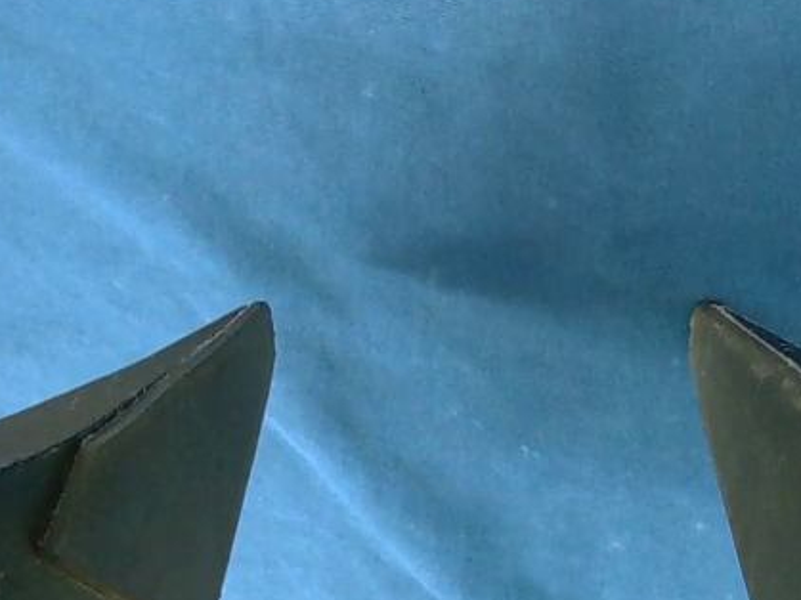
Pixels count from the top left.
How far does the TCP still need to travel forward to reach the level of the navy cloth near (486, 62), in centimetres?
around 3.2 cm
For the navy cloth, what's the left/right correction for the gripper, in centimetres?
0.1 cm right
